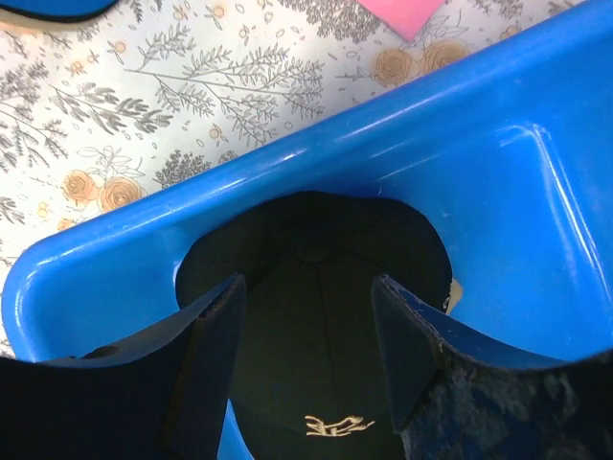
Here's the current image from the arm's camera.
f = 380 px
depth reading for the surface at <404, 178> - 0.296 m
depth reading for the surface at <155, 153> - 0.317 m
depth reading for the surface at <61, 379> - 0.044 m
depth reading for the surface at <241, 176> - 0.184 m
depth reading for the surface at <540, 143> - 0.282 m
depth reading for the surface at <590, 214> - 0.271 m
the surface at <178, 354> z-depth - 0.079 m
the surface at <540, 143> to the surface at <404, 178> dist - 0.105 m
